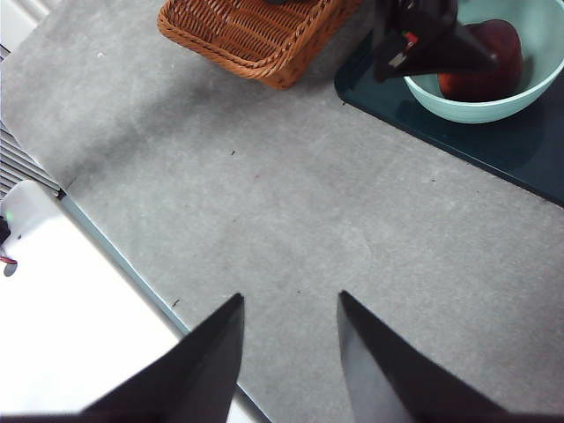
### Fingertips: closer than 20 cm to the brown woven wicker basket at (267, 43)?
no

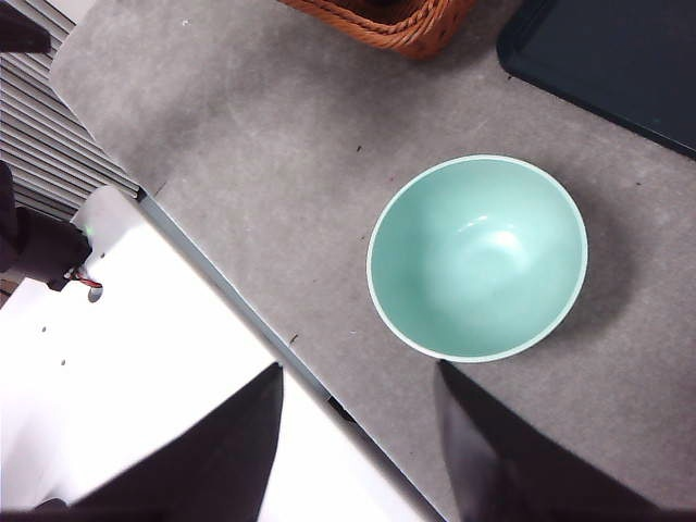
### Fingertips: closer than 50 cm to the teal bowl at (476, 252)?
yes

